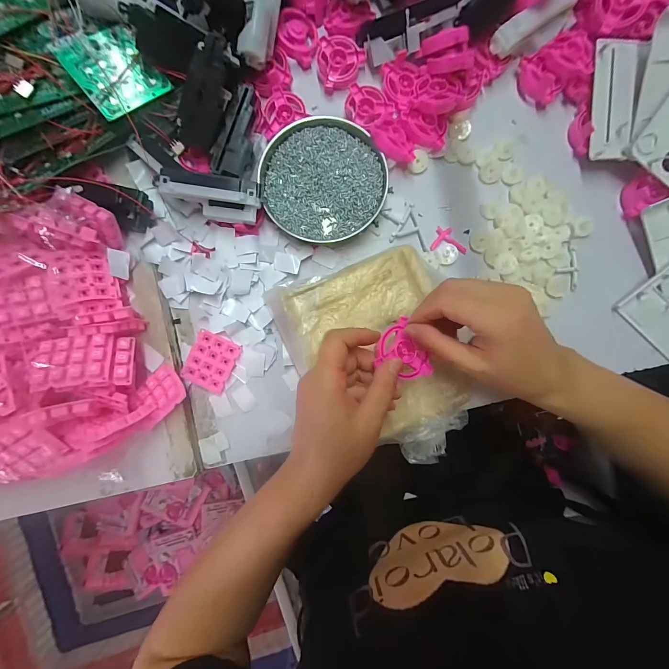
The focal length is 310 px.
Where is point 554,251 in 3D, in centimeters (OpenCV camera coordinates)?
(24.5, -9.2, 34.2)

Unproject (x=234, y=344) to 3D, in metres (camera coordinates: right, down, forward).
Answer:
(-0.112, 0.012, 0.345)

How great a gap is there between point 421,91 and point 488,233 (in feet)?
0.543

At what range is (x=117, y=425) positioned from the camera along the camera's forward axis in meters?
0.280

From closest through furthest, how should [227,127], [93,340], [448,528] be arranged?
[448,528], [93,340], [227,127]

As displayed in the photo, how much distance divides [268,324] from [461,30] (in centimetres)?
36.0

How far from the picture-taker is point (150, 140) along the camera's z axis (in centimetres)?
32.3

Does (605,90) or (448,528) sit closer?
(448,528)

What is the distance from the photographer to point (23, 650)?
2.651 ft

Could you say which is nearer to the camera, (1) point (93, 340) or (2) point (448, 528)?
(2) point (448, 528)

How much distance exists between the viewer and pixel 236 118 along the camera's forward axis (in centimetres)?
32.0

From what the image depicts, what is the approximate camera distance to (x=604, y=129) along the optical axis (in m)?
0.328

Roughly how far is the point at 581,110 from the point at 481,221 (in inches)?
6.33

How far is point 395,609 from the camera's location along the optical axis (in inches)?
7.72

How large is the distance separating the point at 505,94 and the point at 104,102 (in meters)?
0.421

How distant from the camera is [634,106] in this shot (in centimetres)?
32.0

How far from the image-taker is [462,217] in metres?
0.352

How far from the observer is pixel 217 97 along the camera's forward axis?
305 mm

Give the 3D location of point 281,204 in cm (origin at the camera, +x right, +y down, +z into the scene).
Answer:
(-5.9, -14.6, 34.5)

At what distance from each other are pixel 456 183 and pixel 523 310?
215mm

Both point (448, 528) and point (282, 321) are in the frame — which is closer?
point (448, 528)

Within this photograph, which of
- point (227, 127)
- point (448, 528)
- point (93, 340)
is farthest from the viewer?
point (227, 127)

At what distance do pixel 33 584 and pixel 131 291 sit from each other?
1.096 metres
